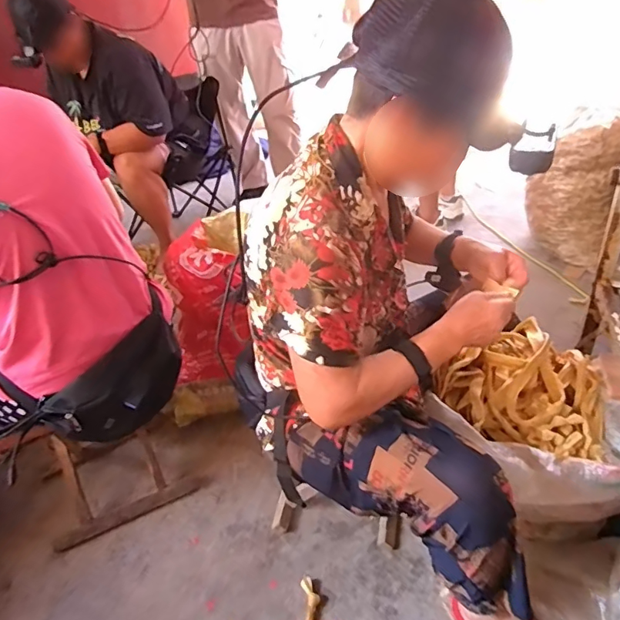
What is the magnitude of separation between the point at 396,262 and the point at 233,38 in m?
1.663

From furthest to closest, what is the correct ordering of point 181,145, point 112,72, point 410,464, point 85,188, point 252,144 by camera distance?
point 252,144 → point 181,145 → point 112,72 → point 85,188 → point 410,464

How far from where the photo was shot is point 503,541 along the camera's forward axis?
1.871ft

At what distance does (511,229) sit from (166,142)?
1.364 m

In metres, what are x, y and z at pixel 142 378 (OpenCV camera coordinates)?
(-0.300, 0.123, 0.865)

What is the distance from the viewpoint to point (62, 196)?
2.636ft

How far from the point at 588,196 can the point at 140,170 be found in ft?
4.930

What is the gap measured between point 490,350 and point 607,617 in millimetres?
428

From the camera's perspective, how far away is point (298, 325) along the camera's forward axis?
1.999 ft

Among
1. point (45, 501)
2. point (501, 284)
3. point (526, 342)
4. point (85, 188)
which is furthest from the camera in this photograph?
point (45, 501)

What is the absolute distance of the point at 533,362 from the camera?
87.3 centimetres

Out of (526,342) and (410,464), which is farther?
(526,342)

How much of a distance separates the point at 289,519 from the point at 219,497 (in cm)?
17.5

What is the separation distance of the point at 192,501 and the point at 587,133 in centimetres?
159.2

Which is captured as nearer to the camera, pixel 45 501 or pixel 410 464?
pixel 410 464

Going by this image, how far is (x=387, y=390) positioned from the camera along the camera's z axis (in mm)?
648

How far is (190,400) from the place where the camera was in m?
1.228

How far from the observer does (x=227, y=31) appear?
6.413ft

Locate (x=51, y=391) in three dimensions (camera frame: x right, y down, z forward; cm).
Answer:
(-44.2, 14.0, 82.6)

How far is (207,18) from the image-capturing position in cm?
190.2

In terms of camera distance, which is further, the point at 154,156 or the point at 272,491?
the point at 154,156

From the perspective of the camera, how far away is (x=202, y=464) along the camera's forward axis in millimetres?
1151

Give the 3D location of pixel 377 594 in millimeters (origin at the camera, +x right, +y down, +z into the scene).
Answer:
(121, 508, 863)
